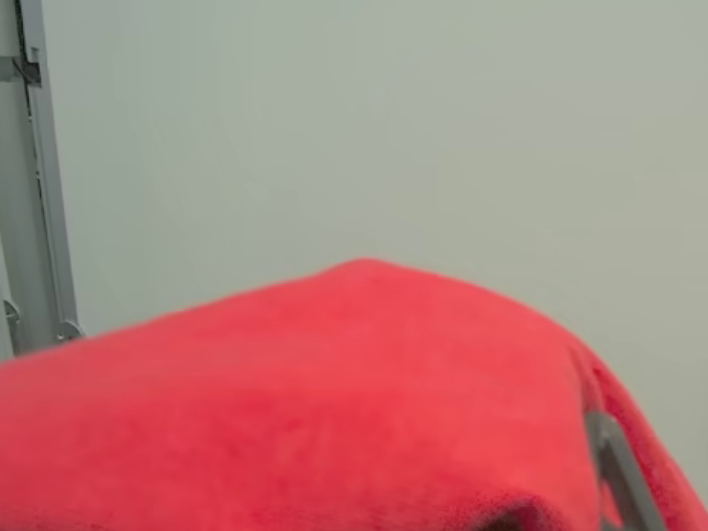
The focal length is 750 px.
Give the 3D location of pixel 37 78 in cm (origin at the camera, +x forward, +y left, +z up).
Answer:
(83.4, 28.7, 16.7)

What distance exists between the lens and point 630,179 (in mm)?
531

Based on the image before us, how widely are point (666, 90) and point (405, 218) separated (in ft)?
0.761

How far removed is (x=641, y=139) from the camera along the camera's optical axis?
521 millimetres

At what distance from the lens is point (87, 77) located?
802 millimetres

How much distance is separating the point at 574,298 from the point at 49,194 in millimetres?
557

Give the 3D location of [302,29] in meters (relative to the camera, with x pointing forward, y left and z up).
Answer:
(0.658, 0.033, 0.180)

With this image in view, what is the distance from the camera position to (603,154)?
0.539 meters

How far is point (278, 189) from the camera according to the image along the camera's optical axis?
71.2cm

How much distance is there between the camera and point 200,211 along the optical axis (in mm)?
769

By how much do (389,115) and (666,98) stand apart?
0.218m

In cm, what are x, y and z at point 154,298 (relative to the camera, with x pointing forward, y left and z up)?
(82.9, 19.5, -3.7)

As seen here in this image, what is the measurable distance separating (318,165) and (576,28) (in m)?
0.246

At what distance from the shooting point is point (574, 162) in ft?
1.816

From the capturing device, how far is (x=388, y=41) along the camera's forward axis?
61.8 centimetres

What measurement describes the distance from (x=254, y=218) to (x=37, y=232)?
26.4 centimetres

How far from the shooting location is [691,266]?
0.516 m

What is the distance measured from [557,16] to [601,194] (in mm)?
123
